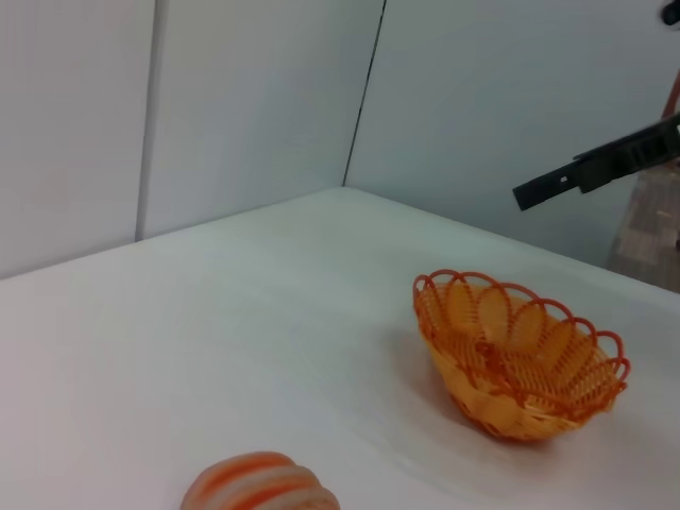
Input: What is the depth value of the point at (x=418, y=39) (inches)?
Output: 31.7 in.
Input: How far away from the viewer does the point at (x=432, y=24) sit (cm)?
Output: 79.4 cm.
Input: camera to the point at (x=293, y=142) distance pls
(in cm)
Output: 72.6 cm.
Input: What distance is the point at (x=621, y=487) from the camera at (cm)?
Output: 36.9 cm.
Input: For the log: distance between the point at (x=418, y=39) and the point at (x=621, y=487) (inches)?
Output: 23.4 in.
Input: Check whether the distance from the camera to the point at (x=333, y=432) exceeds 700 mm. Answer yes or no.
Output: No.
